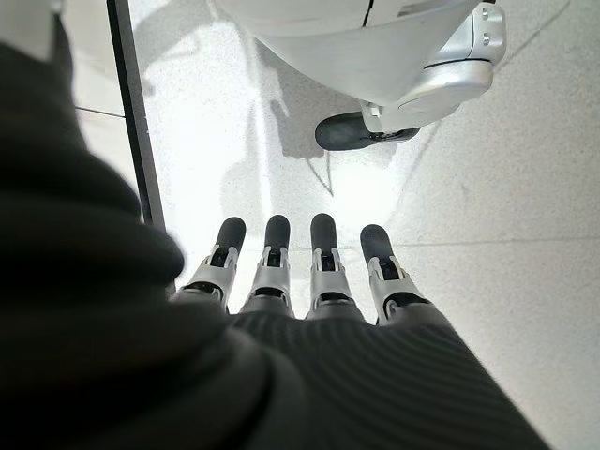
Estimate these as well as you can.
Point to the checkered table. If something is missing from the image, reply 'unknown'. unknown
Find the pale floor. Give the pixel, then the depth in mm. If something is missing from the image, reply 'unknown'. 526,159, 480 millimeters
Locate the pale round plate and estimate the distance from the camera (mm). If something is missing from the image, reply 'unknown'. unknown
